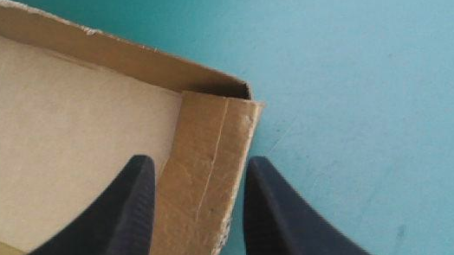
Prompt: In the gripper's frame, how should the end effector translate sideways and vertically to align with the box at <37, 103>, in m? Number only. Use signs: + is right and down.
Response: (-0.13, 0.08)

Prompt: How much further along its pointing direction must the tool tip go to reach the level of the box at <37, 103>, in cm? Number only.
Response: 22

